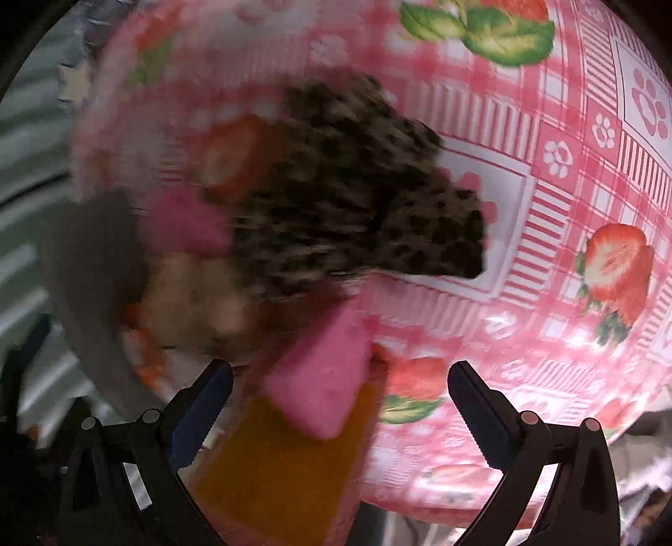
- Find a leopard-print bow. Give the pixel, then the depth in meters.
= (357, 198), 0.101 m
